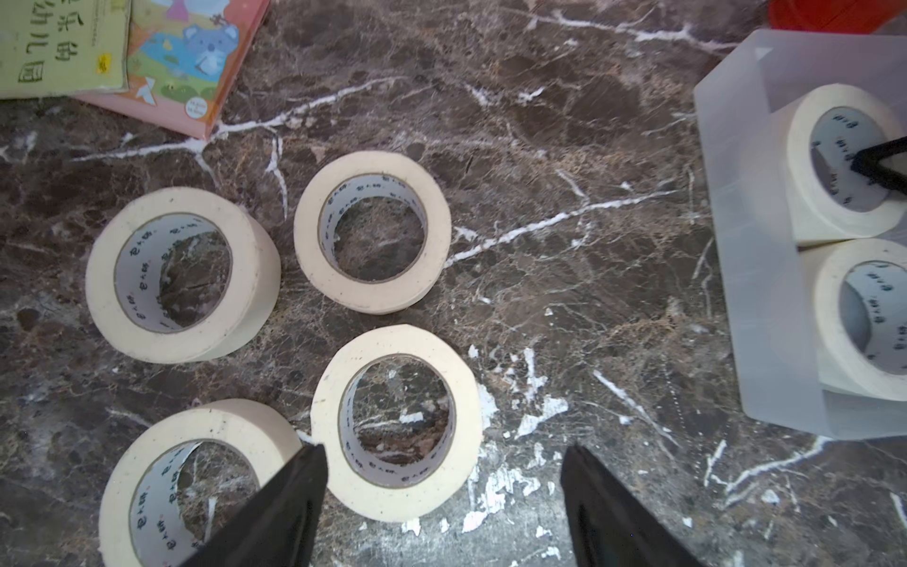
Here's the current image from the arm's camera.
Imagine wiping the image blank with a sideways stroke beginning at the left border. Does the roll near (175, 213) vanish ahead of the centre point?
yes
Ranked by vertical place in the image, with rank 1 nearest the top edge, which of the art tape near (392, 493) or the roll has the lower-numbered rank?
the roll
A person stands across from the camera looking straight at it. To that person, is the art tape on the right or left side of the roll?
left
